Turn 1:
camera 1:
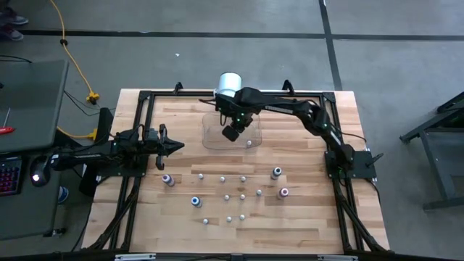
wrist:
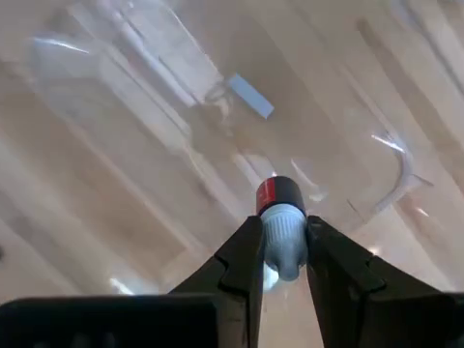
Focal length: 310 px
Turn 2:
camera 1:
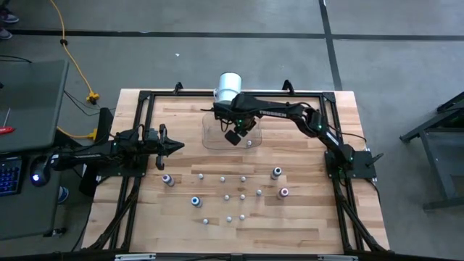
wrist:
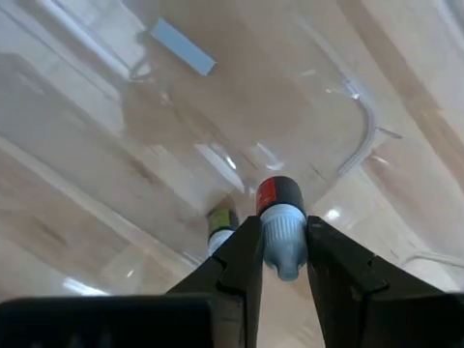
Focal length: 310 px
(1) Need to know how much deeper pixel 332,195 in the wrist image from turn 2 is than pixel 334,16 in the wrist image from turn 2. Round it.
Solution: roughly 4 centimeters
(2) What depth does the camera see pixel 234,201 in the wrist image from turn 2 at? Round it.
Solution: roughly 19 centimeters
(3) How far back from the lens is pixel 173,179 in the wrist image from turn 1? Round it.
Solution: roughly 22 centimeters
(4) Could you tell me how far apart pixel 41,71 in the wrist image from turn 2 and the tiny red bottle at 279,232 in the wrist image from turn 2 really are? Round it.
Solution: roughly 14 centimeters
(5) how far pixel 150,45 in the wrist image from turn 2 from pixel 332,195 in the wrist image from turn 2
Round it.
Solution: roughly 13 centimeters
